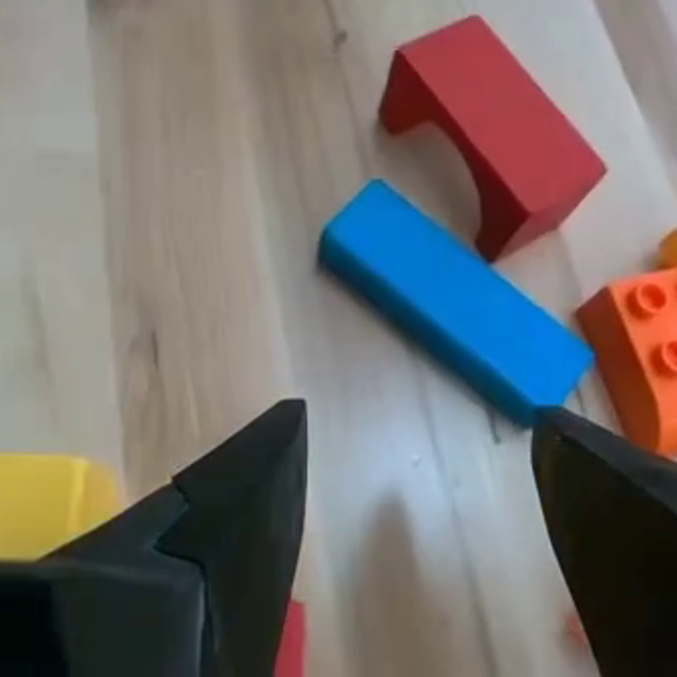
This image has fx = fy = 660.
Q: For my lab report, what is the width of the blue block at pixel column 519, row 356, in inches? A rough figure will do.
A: 1 in.
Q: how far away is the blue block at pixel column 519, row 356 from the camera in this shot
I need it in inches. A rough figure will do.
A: 6 in.
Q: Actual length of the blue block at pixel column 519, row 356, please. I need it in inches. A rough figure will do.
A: 3 in.
